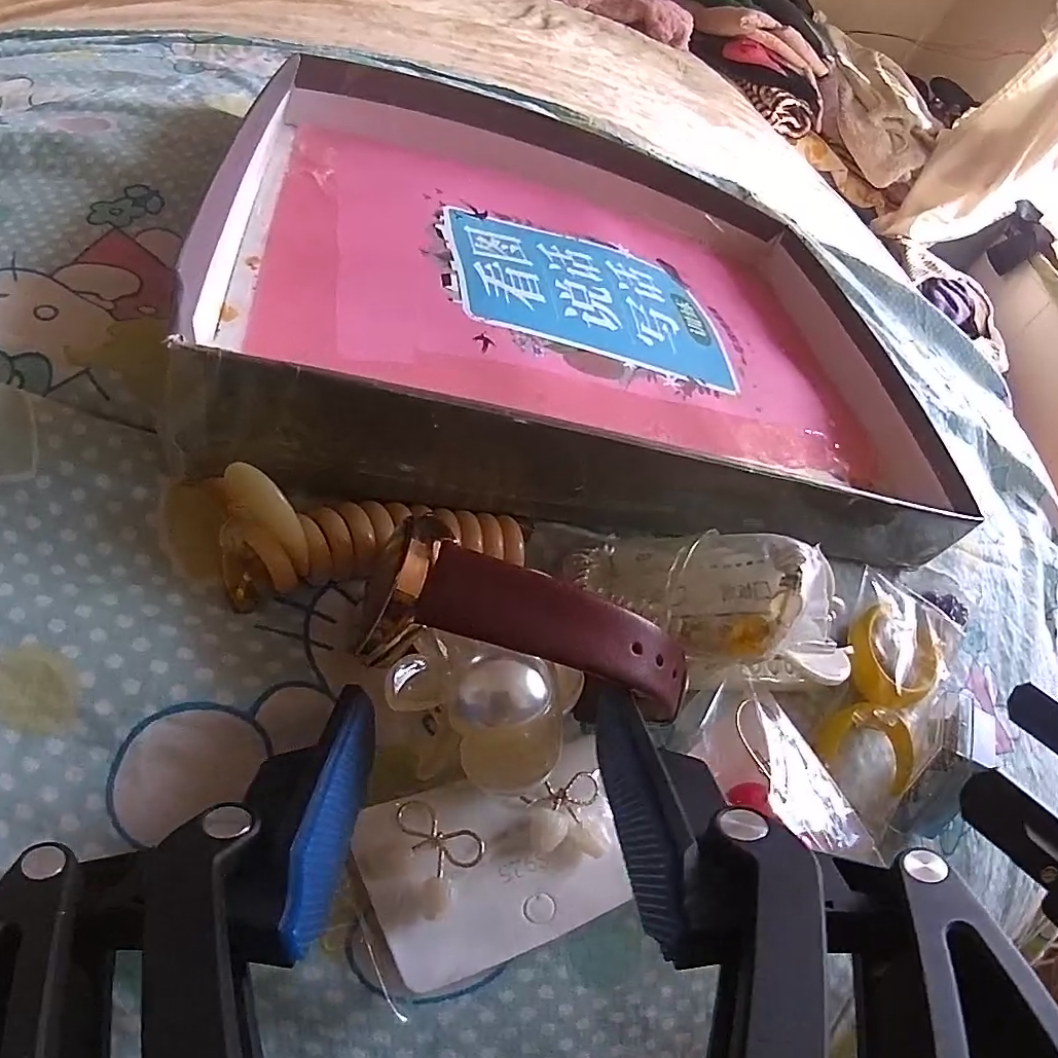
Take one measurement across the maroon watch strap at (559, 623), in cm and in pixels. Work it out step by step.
Physical span ~ 1.5 cm
Edge pixels: (545, 658), (575, 586)
Span in the image = sqrt((575 - 545)**2 + (658 - 586)**2) = 78 px
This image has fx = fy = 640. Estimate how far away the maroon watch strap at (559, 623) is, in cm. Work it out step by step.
Depth = focal length * physical span / span in the image = 640 * 1.5 / 78 = 12.3 cm
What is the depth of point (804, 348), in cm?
30.5
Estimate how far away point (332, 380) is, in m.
0.111
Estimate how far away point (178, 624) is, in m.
0.119
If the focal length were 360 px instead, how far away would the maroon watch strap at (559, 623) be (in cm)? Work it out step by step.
Depth = focal length * physical span / span in the image = 360 * 1.5 / 78 = 6.9 cm
